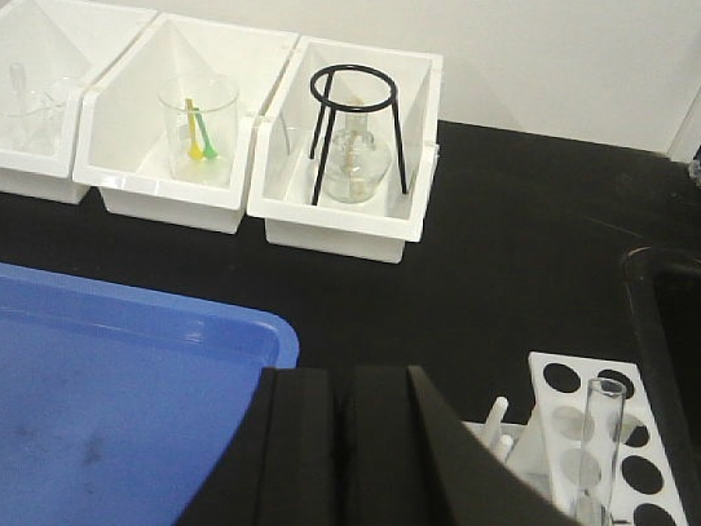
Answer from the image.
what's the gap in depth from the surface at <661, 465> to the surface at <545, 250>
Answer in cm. Approximately 26.5 centimeters
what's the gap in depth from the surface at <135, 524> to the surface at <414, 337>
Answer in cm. Approximately 13.0 centimeters
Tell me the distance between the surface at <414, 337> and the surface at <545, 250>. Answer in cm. Approximately 18.3 centimeters
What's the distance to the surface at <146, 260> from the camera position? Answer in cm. Approximately 58.3 centimeters
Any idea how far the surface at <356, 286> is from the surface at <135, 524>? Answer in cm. Approximately 26.3 centimeters
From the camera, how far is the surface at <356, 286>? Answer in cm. Approximately 58.2 centimeters
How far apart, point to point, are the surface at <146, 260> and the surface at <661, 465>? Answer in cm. Approximately 43.5 centimeters
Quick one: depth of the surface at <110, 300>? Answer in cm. Approximately 50.9 centimeters
